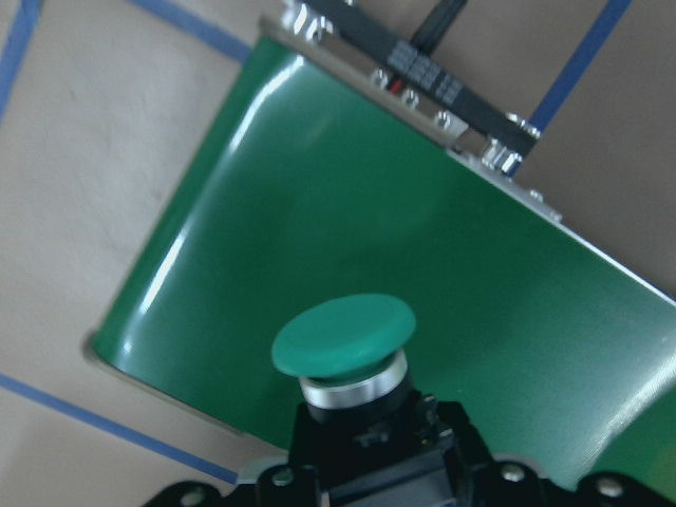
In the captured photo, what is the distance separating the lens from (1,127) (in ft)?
0.801

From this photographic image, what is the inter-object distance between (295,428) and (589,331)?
0.137m

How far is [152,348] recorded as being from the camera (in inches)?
7.99

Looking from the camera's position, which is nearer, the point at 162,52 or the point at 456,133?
the point at 456,133

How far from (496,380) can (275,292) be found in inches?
4.10

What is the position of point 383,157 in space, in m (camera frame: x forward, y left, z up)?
(0.181, -0.016, 0.036)

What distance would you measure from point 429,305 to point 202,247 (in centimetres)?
9.4

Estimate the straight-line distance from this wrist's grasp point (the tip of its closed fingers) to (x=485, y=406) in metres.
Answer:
0.078

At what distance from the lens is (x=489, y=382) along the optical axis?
21.4cm

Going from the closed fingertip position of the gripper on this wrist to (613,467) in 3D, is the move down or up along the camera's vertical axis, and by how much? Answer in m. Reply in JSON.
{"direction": "down", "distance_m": 0.043}

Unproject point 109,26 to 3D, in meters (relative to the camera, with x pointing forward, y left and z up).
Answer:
(0.229, 0.109, 0.107)

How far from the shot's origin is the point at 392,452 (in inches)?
5.04

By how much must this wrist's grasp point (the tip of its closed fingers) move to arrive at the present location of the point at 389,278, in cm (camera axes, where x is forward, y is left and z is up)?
(3.6, -0.7, 4.8)

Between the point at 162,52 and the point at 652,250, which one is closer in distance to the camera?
the point at 162,52

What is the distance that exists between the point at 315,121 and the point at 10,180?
0.592ft

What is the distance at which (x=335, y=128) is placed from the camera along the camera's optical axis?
17.6 centimetres

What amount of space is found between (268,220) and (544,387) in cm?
14.0

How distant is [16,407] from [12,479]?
60mm

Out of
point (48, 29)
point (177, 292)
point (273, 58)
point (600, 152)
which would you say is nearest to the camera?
point (273, 58)

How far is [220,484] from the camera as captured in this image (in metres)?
0.327

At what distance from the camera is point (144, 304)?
0.646 feet

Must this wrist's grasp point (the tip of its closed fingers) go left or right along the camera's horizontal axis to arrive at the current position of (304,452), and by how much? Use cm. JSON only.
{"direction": "left", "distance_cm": 2.2}

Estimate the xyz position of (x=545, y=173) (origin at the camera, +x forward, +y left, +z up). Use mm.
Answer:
(258, -108, 43)

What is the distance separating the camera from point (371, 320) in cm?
14.9

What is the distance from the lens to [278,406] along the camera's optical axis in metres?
0.214

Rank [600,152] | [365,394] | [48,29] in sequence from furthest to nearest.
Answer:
[600,152] → [48,29] → [365,394]

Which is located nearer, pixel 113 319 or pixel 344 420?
pixel 344 420
